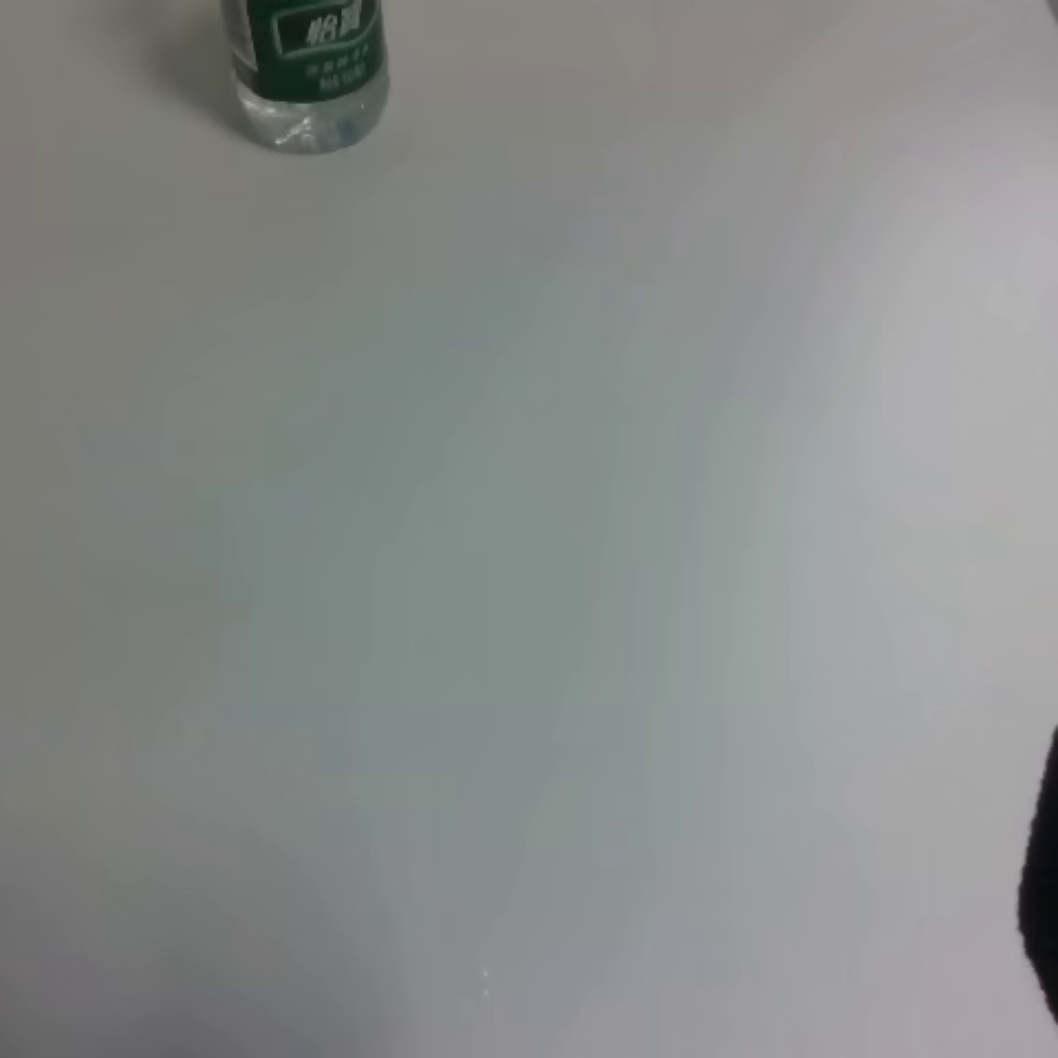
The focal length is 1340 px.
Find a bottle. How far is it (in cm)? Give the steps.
Pixel: (309, 60)
Endpoints: (234, 77), (386, 77)
Size in pixels = 386 - 234 = 152 px
True size: about 5.5 cm
Distance = focal length * true size / size in pixels = 1340 * 5.5 / 152 = 48.5 cm
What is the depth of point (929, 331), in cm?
44.3
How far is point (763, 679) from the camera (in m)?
0.363
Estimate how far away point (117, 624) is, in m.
0.370
